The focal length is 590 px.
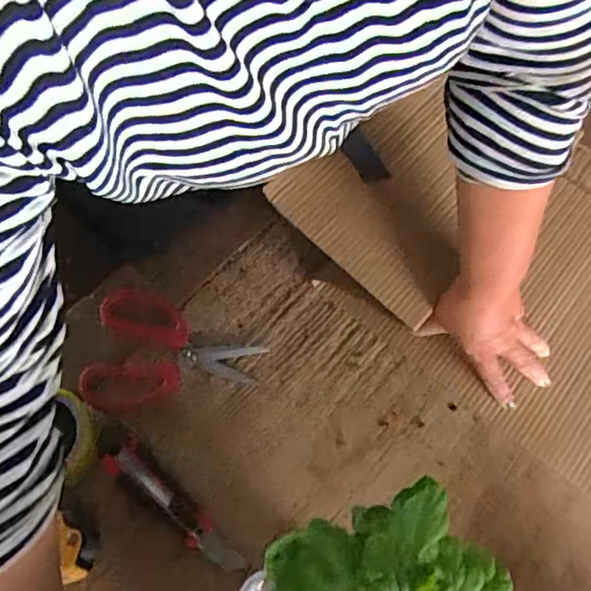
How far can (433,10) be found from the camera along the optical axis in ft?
0.949

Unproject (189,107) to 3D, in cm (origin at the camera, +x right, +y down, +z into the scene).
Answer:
(-5.0, -8.9, 28.2)

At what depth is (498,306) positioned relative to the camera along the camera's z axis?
0.550 meters

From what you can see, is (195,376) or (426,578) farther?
(195,376)

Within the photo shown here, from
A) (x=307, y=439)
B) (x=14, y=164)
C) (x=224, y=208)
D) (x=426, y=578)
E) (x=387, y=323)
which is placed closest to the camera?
(x=14, y=164)

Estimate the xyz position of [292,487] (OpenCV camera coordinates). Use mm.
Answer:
(-3, 188, 580)

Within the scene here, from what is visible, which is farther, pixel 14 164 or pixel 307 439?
pixel 307 439

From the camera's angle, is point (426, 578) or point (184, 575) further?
point (184, 575)

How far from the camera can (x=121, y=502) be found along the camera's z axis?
555 mm

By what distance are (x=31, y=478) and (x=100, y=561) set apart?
22.7 cm

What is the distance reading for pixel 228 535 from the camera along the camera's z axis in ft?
1.823

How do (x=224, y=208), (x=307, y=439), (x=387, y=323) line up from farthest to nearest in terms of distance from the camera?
(x=224, y=208)
(x=387, y=323)
(x=307, y=439)

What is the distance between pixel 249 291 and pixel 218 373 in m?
0.103

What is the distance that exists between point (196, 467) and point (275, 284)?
0.220 meters

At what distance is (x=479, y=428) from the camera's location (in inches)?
24.43

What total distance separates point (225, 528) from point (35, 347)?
0.315 metres

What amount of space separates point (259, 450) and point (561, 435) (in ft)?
1.031

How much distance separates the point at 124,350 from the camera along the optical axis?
2.021 feet

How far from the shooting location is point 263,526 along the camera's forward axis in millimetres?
561

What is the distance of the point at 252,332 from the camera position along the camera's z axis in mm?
657

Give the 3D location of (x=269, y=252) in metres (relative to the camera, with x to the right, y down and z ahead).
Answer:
(-0.030, -0.050, 0.701)

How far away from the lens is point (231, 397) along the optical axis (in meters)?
0.623

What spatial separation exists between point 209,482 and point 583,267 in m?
0.502
